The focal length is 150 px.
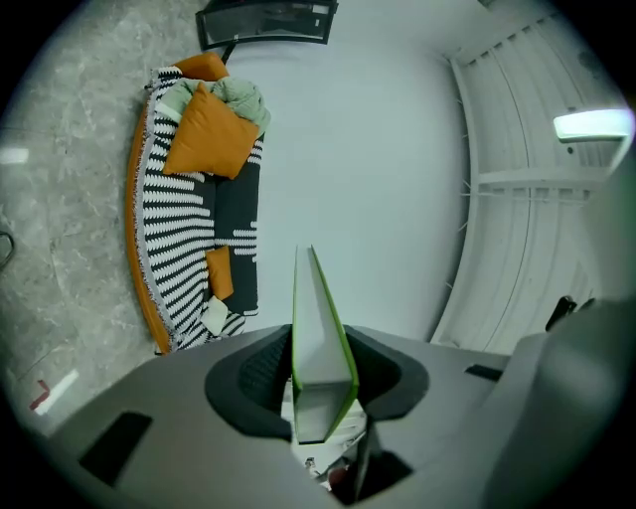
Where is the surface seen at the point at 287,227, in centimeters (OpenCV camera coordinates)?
(-19.7, -19.2, 102.3)

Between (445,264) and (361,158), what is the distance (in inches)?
51.75

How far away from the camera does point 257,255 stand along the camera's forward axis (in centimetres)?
105.1

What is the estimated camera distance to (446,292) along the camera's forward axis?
1356 millimetres

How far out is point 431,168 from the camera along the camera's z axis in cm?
100.2

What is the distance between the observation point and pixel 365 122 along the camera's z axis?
87.5 centimetres

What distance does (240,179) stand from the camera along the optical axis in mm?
821

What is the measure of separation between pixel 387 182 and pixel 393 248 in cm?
51.8

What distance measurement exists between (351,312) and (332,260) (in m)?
0.521

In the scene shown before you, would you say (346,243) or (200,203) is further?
(346,243)

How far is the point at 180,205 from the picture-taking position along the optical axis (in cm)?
53.5

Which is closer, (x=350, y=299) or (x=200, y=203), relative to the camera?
(x=200, y=203)

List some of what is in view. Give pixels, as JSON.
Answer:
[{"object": "book", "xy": [319, 327]}]

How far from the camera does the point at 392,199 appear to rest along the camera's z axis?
1.045m

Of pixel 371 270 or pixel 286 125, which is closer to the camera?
pixel 286 125

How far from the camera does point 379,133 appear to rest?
904mm

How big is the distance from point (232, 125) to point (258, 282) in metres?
1.007

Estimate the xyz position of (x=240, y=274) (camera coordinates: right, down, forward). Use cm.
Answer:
(-52.2, 14.0, 98.0)
